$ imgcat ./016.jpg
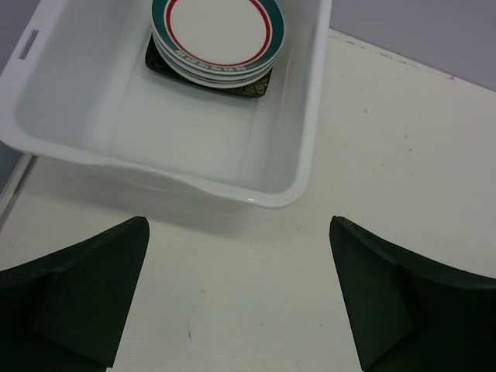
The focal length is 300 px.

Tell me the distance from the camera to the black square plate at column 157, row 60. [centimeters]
about 43.6 centimeters
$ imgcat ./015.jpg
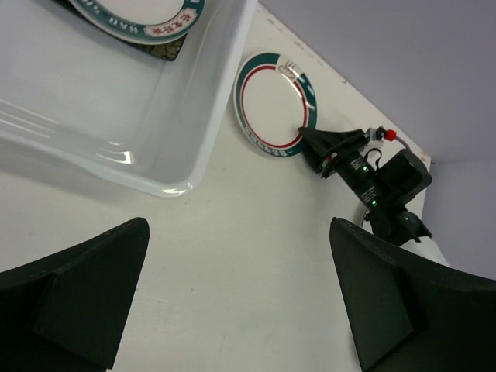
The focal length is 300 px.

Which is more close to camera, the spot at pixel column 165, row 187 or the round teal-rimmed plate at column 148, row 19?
the spot at pixel column 165, row 187
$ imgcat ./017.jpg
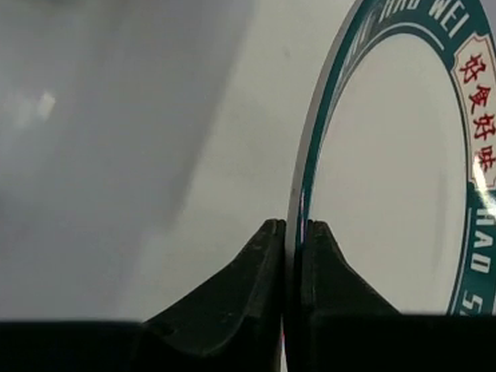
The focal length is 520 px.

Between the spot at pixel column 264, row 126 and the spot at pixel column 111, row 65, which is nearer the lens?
the spot at pixel column 111, row 65
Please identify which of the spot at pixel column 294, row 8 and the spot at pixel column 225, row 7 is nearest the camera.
the spot at pixel column 225, row 7
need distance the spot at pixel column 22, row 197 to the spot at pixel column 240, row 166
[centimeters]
about 18.1 centimeters
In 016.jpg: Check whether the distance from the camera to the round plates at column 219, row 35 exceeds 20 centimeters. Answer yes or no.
yes
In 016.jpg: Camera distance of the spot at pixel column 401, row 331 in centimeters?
about 8.1 centimeters
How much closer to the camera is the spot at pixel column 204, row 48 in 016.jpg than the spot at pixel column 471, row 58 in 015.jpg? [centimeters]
12.3 centimeters
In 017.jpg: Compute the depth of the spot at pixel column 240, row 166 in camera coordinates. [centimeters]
about 47.7 centimeters
